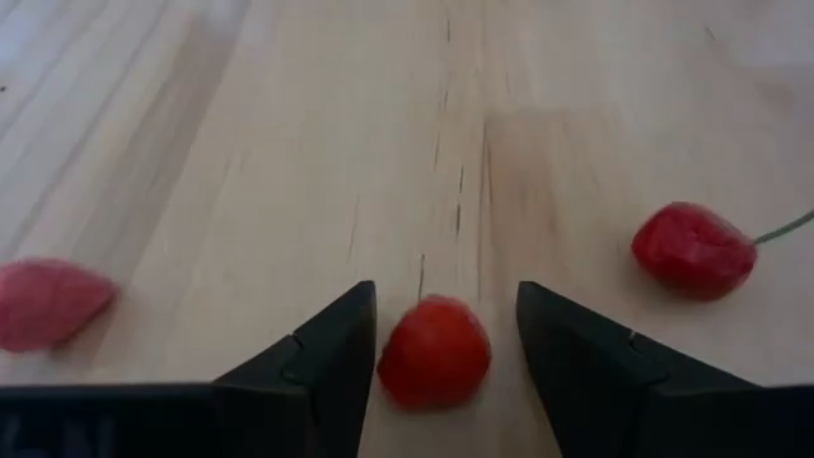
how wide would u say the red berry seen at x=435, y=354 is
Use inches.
around 1.0 in
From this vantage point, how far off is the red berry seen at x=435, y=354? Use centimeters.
around 9.4 cm
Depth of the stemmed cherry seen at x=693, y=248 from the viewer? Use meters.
around 0.097 m
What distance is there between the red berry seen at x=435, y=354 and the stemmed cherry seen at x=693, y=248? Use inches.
around 2.6 in
